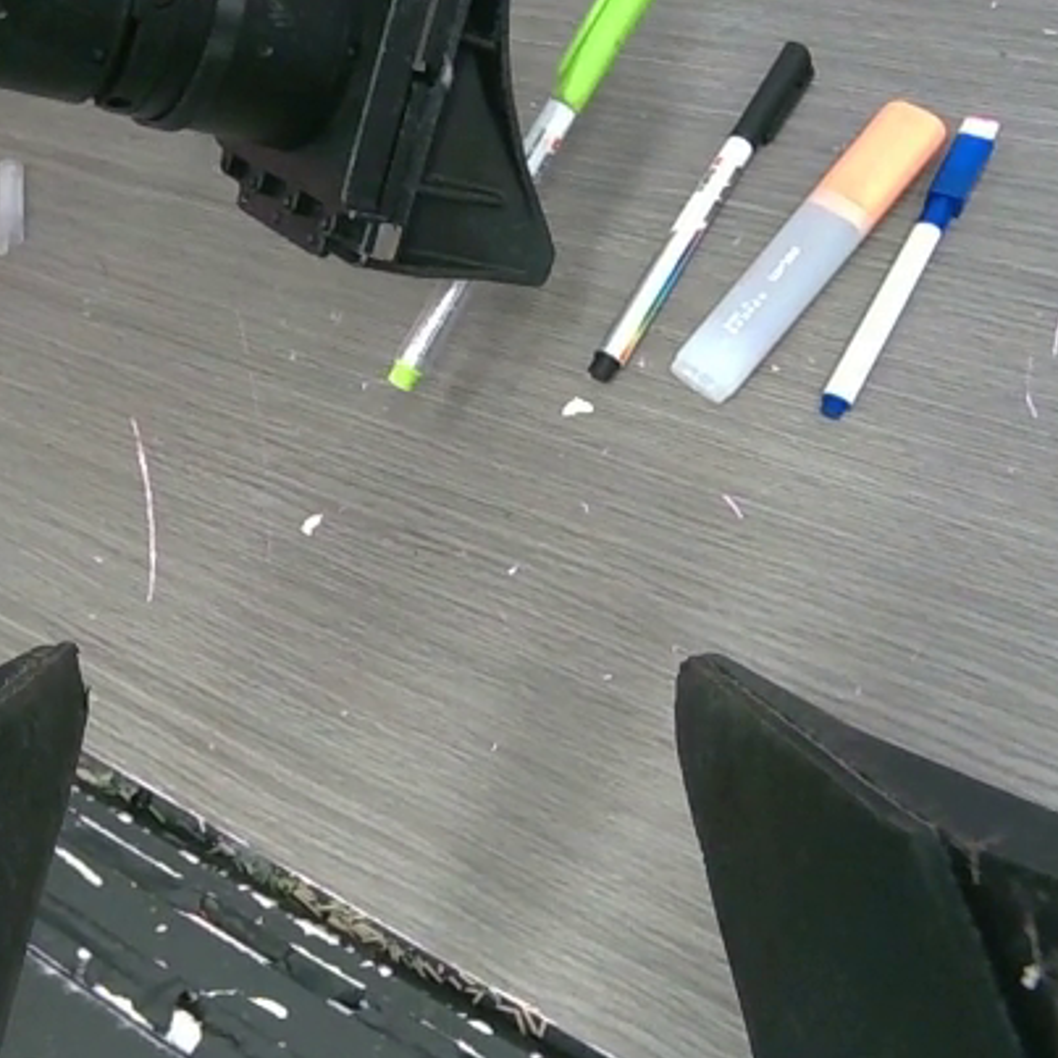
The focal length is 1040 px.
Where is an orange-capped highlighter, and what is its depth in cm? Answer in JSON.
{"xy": [904, 137], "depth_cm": 33.6}
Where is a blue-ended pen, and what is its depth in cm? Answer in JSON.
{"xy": [972, 145], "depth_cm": 33.2}
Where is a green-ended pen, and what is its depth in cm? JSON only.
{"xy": [623, 1], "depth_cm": 30.4}
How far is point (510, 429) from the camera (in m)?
0.37
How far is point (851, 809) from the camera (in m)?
0.09
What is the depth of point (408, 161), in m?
0.26
